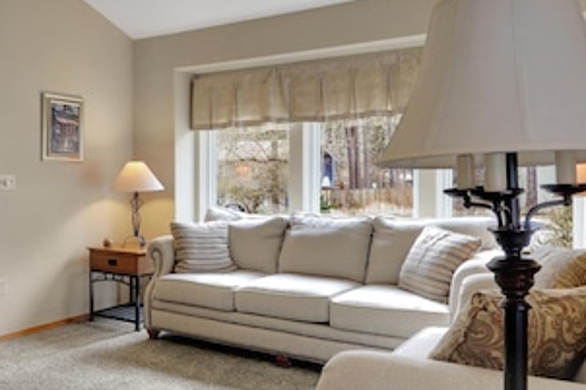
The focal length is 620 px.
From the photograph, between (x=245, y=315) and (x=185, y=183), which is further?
(x=185, y=183)

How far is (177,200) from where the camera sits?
16.1 ft

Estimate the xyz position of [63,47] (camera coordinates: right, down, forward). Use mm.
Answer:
(-1719, -1106, 4340)

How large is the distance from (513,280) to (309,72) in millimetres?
3632

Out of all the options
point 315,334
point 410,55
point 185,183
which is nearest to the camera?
point 315,334

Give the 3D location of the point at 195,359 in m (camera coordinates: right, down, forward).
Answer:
(-0.60, 0.99, 3.73)

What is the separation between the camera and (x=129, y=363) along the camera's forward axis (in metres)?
3.57

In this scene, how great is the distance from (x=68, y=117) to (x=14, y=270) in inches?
47.3

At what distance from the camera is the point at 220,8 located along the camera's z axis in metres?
4.46

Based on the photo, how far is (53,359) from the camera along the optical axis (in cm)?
355

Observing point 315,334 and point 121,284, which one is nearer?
point 315,334

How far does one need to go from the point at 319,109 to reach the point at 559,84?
3.56 metres

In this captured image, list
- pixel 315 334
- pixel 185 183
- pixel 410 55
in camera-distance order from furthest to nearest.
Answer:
pixel 185 183 → pixel 410 55 → pixel 315 334

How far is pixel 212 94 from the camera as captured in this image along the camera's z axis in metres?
4.92

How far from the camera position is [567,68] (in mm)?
1051

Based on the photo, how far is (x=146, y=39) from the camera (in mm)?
4996

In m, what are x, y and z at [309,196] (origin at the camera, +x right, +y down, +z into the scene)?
(0.10, 0.01, 4.77)

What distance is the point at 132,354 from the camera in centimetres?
377

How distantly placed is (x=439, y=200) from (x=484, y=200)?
319 centimetres

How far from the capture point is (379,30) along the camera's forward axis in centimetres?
416

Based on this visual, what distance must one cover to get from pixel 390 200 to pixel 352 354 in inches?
119

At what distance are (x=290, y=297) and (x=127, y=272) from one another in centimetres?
135
